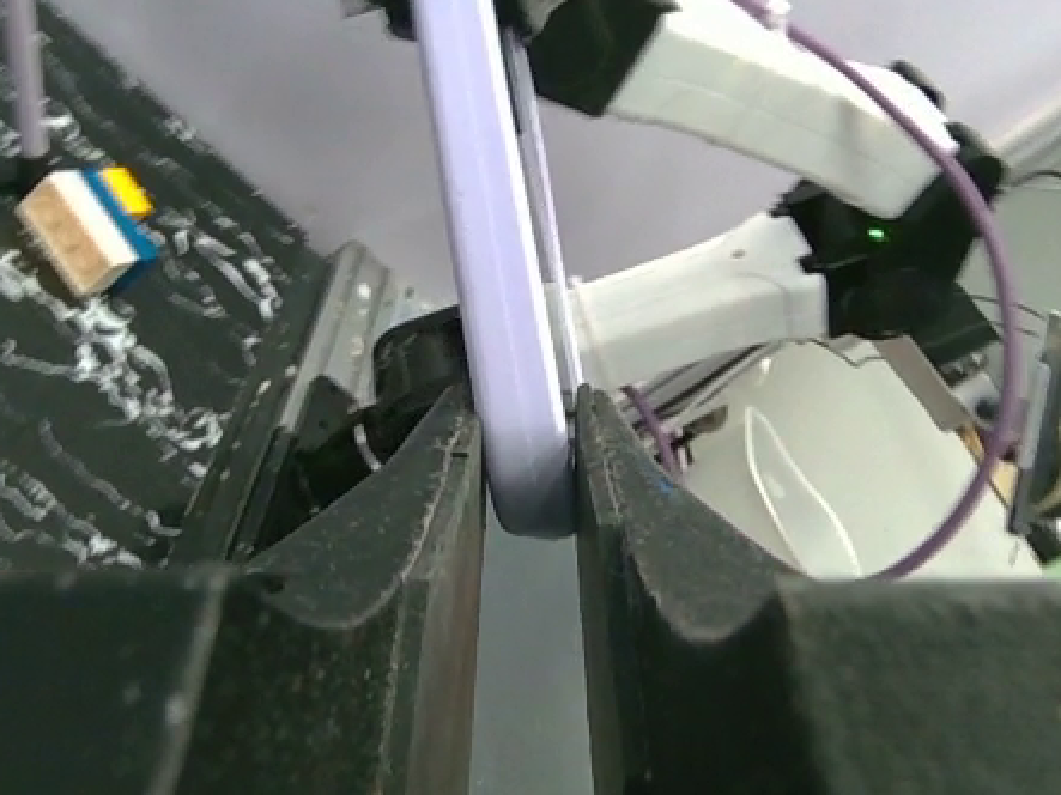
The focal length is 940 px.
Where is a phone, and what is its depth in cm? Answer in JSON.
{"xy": [513, 360], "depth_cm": 12.4}
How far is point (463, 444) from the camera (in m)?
0.113
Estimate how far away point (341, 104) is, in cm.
75.0
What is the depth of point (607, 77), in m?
0.379
